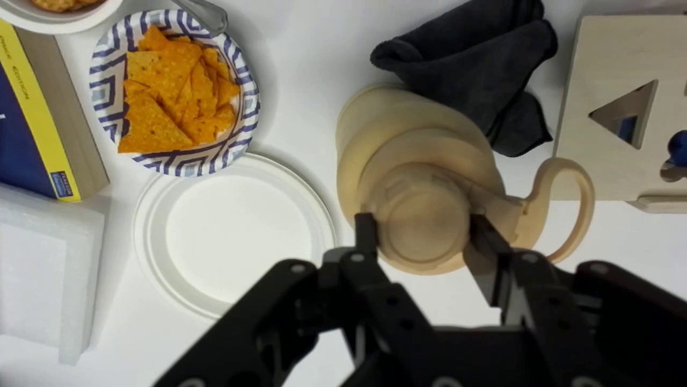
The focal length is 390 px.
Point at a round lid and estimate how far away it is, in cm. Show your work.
Location: (418, 205)
Endpoints: (400, 166), (440, 265)
Size in the image = sqrt((440 - 400)^2 + (265 - 166)^2) = 107 px
Actual size ≈ 4.4 cm
Distance from the camera = focal length * actual size / size in the image = 390 * 4.4 / 107 = 16.0 cm
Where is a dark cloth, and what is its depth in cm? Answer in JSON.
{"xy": [466, 59], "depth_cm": 30.4}
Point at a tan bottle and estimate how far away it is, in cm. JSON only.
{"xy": [418, 176], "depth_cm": 15.7}
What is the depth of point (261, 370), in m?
0.083
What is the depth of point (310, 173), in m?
0.420
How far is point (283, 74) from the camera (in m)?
0.384
